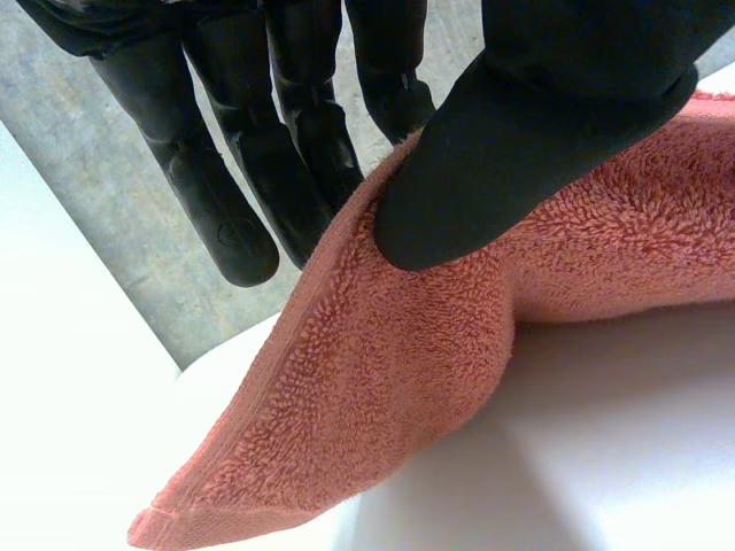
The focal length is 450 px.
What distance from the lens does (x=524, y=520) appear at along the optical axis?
167 millimetres

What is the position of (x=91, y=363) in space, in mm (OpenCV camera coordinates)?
(-301, 91, 486)

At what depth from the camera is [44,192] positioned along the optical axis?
56.4 centimetres

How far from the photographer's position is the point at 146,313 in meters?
0.633

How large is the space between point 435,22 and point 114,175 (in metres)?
0.469

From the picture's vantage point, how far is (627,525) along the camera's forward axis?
0.487 ft

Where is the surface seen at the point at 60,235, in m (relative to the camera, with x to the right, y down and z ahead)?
(-0.379, -0.053, 0.549)

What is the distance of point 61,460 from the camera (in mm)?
391

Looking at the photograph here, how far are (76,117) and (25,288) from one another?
0.241 m

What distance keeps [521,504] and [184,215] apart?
56.4cm

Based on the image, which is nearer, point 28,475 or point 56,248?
point 28,475

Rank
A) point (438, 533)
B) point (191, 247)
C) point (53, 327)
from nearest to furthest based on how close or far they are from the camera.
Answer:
point (438, 533)
point (53, 327)
point (191, 247)

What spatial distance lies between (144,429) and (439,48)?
23.59 inches

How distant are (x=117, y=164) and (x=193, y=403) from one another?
0.330 metres

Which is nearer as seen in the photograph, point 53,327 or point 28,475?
point 28,475

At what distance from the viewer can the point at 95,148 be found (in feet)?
1.892

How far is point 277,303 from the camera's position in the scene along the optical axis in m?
0.657

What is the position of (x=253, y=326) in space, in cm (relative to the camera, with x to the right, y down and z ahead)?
(-16.8, 6.9, 65.8)

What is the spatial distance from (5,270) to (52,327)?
2.79 inches

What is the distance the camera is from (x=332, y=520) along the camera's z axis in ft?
0.703

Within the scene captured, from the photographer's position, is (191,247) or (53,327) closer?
(53,327)

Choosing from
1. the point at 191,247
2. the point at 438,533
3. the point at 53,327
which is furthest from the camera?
the point at 191,247

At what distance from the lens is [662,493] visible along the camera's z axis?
151 millimetres
